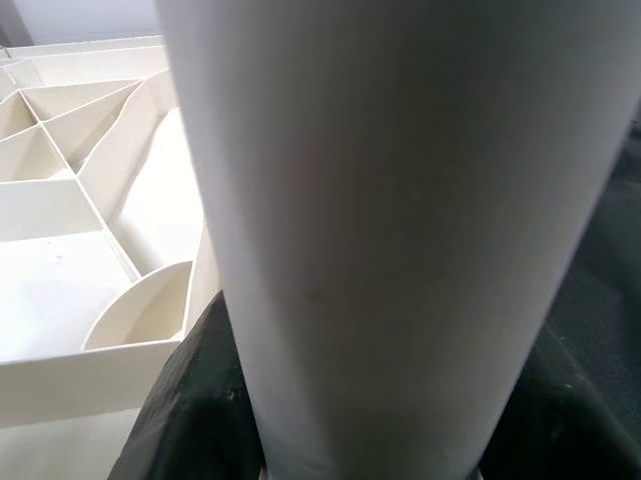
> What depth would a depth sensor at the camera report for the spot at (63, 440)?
14.6 centimeters
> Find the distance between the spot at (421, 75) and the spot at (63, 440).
17.2 centimeters
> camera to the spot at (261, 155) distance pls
4.9 centimeters
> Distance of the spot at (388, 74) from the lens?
4.2 centimeters
